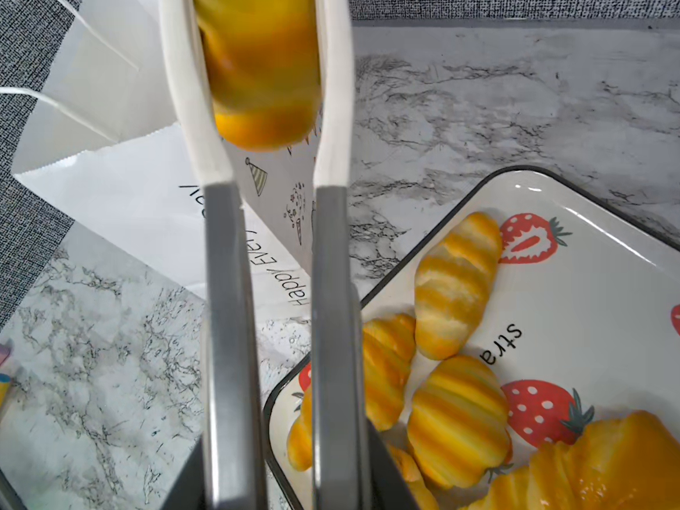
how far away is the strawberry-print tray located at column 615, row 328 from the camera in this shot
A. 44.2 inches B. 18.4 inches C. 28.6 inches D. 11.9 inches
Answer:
D
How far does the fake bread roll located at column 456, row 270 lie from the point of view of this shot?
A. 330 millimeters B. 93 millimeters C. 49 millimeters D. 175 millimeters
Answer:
A
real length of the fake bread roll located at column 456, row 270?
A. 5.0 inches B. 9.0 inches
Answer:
A
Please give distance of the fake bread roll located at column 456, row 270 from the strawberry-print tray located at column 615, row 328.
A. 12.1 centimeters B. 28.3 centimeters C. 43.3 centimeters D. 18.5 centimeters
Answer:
A
